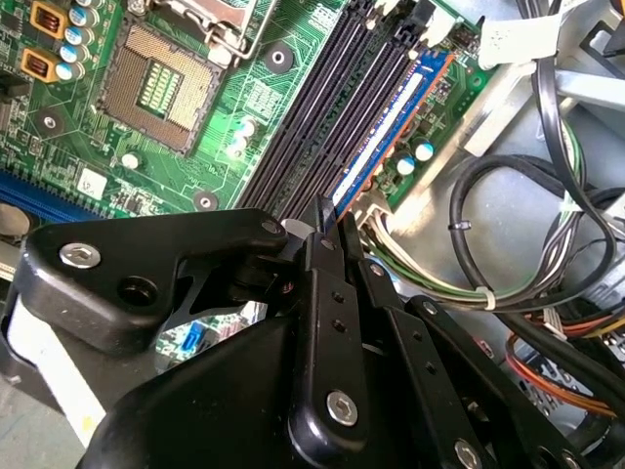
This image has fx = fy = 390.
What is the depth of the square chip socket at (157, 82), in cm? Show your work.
True span ≈ 4.1 cm
Edge pixels: (134, 128), (178, 45)
Span in pixels = √((178 − 134)² + (128 − 45)²) = 94 px
Depth = focal length × true span / span in pixels = 390 × 4.1 / 94 = 17.0 cm
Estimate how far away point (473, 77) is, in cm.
16.1
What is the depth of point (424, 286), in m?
0.15
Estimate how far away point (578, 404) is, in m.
0.18
